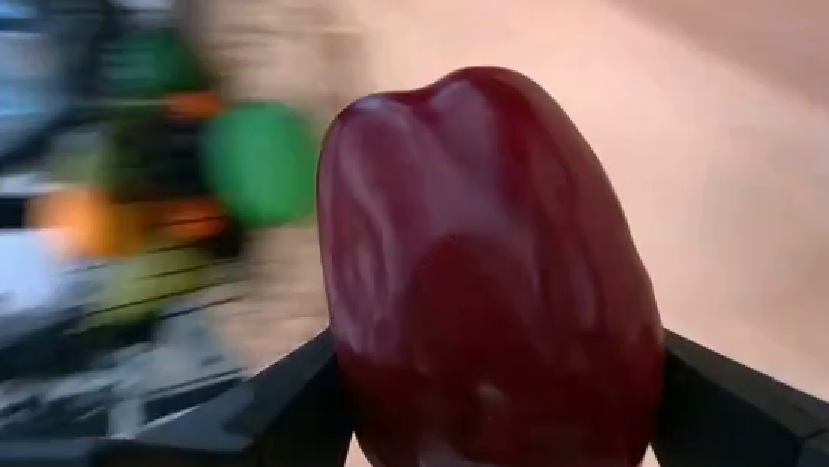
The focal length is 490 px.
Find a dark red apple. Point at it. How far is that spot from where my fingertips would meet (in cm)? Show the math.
Where the fingertips would meet: at (500, 338), depth ≈ 10.9 cm
Dark red apple: at (488, 288), depth ≈ 7.0 cm
Ahead = object depth − fingertip depth = 7.0 − 10.9 = -3.9 cm
Right of the fingertips ≈ -0.5 cm
Down from the fingertips ≈ -1.4 cm
Straight-line distance = √(ahead² + right² + down²) = √((-3.9)² + (-0.5)² + (-1.4)²) = 4.2 cm
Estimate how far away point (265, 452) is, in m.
0.061
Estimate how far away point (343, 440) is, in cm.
9.0
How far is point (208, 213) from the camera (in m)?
0.407
